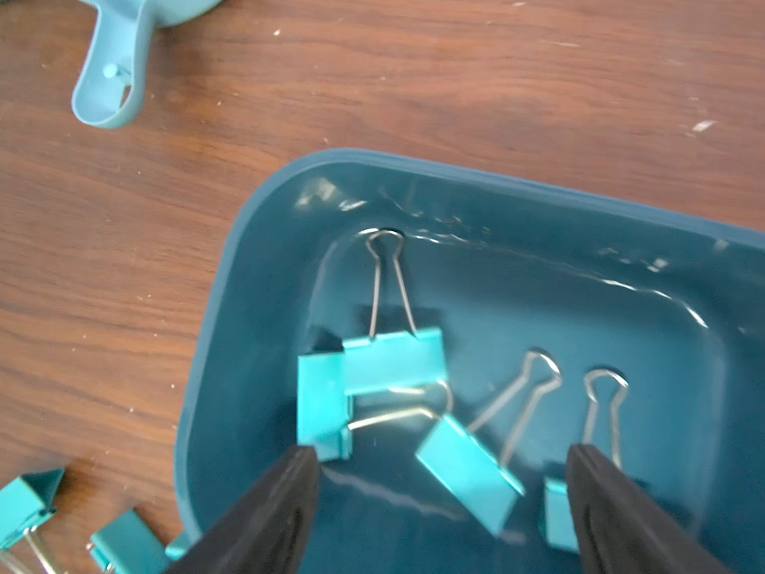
(1) I'm aiming for the teal binder clip @ (x=464, y=465): left or right from here?
Solution: right
(2) How long is a straight line from the fingertips to the light-teal dustpan @ (x=126, y=5), in millimetres? Just the number.
Solution: 318
(3) Fingertips to the light blue clip @ (x=399, y=360): how far, in millimetres? Just the number.
Solution: 87
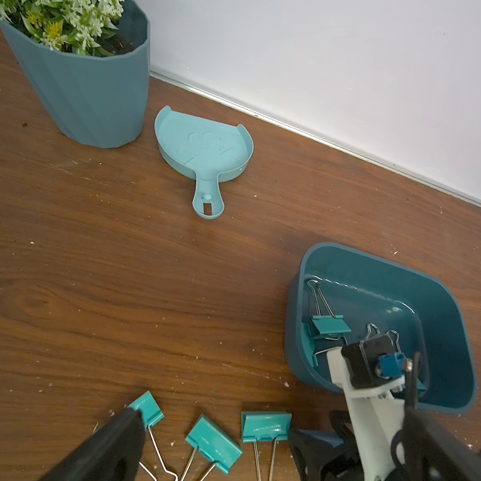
(4) I'm aiming for the light-teal dustpan @ (x=205, y=147): left or right from here?
Solution: left
(5) How long is a straight line from the fingertips to the teal binder clip @ (x=264, y=426), in millimetres? Just the number.
Solution: 218
(6) Fingertips to the light blue clip @ (x=152, y=411): how far, in millimetres? Just the number.
Solution: 207
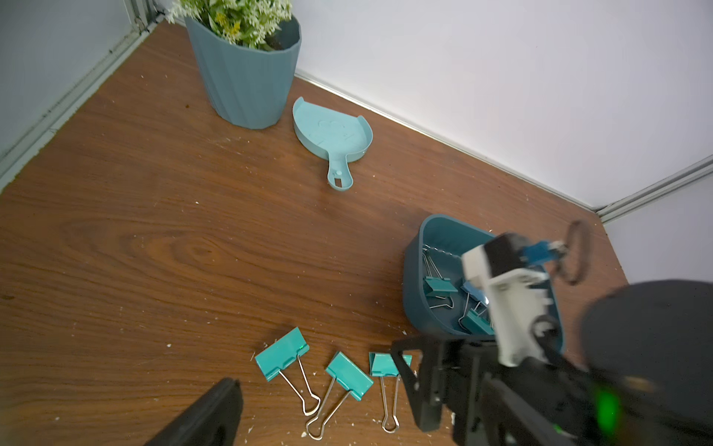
(7) I'm aiming for the light-teal dustpan @ (x=335, y=135): left or right from here?
Solution: left
(8) How long is a straight line from the fingertips to the teal binder clip @ (x=276, y=358), in millimetres? Just the number.
Solution: 198
